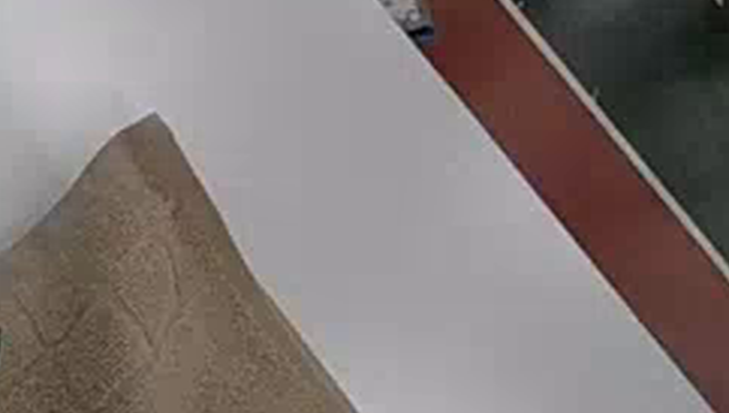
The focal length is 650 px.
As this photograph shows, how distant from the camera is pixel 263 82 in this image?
0.369 metres

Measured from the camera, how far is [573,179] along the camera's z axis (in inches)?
99.41

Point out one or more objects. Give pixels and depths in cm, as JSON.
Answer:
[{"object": "towel", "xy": [140, 366], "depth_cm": 24.0}]

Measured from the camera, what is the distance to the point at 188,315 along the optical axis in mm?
265

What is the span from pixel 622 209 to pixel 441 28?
3.301ft

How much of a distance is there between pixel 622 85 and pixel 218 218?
3403mm

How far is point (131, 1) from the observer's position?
12.82 inches

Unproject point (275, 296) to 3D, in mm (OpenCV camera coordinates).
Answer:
(-43, 43, 311)

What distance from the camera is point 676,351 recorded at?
8.031 ft

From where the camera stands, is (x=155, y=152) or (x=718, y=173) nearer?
(x=155, y=152)

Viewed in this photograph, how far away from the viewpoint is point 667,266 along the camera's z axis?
272.1cm

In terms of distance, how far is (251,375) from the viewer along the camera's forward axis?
27.5 centimetres

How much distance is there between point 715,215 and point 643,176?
606mm

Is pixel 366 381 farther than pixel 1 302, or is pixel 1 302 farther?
pixel 366 381

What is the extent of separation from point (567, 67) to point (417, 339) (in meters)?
2.875

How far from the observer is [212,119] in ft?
1.082

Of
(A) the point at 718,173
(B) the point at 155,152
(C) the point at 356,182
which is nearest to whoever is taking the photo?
(B) the point at 155,152

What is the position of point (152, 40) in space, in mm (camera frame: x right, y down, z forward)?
(-111, -87, 324)
